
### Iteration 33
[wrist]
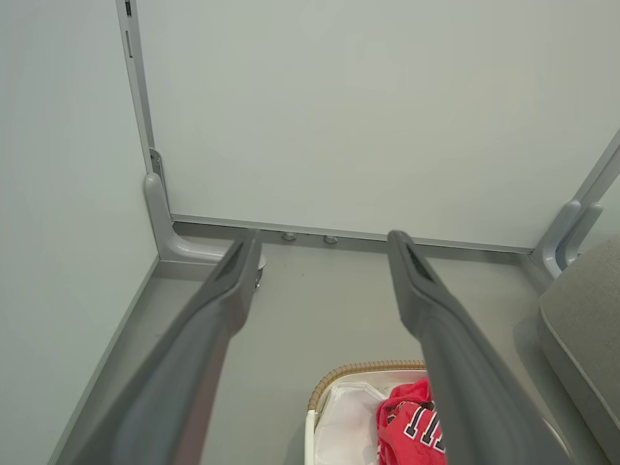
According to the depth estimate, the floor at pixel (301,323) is 64.3 cm from the camera.
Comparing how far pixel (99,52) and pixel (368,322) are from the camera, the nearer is pixel (99,52).

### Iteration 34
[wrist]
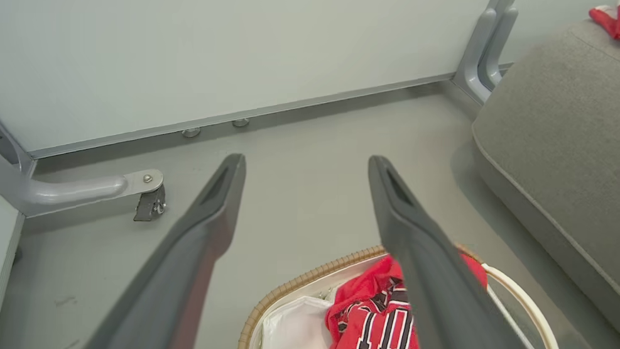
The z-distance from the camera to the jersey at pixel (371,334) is 31.3 cm.
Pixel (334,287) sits 37.7 cm from the camera.
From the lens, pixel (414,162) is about 66.2 cm away.
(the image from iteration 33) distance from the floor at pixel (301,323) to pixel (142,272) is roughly 31.6 cm
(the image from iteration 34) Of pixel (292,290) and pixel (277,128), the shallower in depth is pixel (292,290).
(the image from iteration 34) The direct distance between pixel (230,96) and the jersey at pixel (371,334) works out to 45.9 cm.
